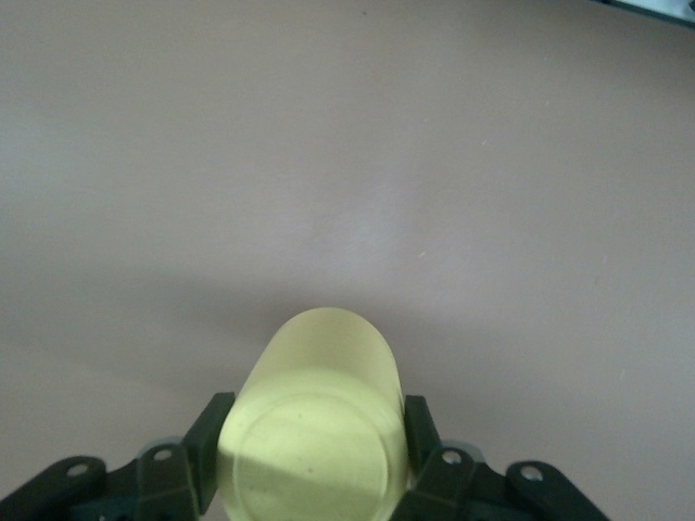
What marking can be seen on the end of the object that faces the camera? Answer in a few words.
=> A faint circular ring
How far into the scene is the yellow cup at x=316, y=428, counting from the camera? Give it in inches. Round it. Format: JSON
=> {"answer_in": 5}
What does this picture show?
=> A robot gripper with two black fingers holds a pale yellow, cup-like object above a plain greyish surface.
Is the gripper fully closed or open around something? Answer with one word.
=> Open
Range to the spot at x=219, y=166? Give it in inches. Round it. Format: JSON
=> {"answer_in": 12}
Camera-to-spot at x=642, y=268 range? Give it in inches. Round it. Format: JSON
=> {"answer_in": 12}
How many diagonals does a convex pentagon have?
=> A convex pentagon has five diagonals.
